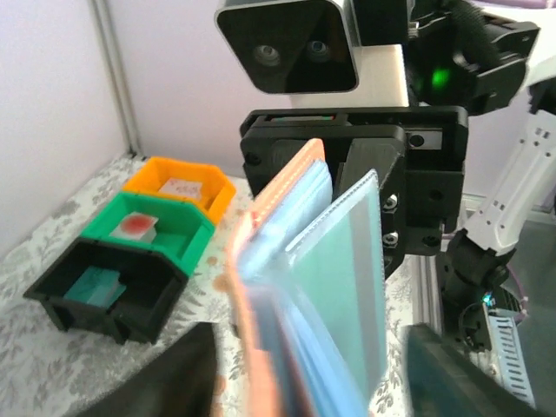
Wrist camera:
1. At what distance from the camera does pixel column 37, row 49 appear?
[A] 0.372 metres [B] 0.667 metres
[B]
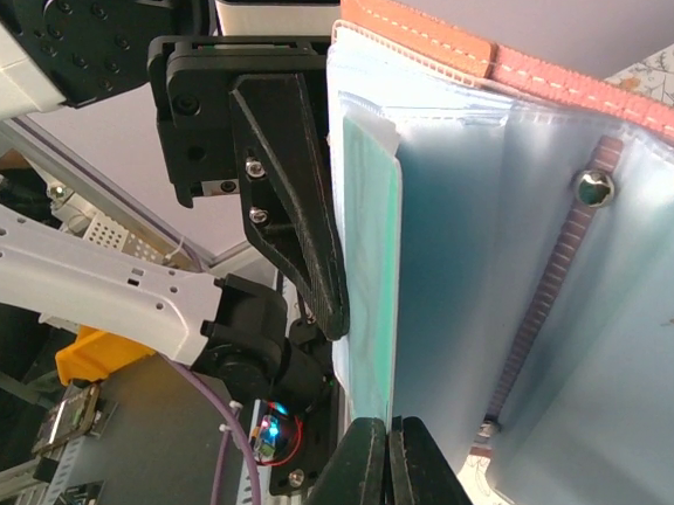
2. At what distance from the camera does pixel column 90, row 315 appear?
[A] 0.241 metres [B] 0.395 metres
[B]
